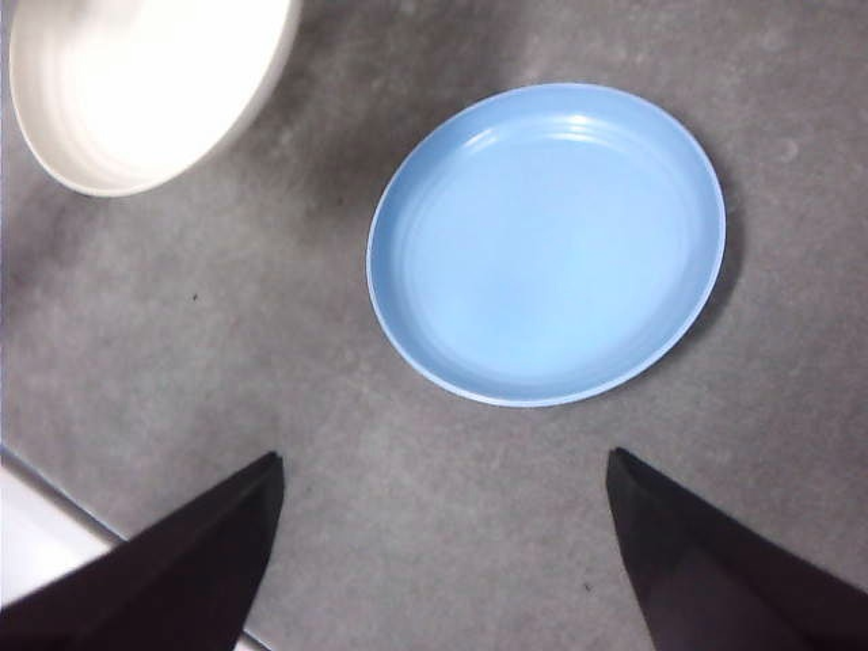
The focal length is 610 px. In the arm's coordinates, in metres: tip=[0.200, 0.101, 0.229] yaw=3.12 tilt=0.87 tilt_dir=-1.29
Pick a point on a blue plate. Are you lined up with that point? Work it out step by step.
Blue plate: at (547, 238)
Going straight down, the gripper lands at: (585, 558)
Gap right in the image ≈ -0.004 m
Gap up in the image ≈ 0.176 m
Image right, in the arm's axes = (cos(yaw), sin(yaw)) = (cos(3.12), sin(3.12)) = (-1.000, 0.022)
Image up, in the arm's axes = (-sin(yaw), cos(yaw)) = (-0.022, -1.000)
Move = gap right × image right + gap up × image up = -0.004 × (-1.000, 0.022) + 0.176 × (-0.022, -1.000) = (0.000, -0.176) m
New position = tip + move = (0.200, 0.101) + (0.000, -0.176) = (0.200, -0.075) m
Distance to move = √(0.000² + (-0.176)²) = 0.176 m
Lined up (within 0.02 m)? 0.176 ≥ 0.02, so no
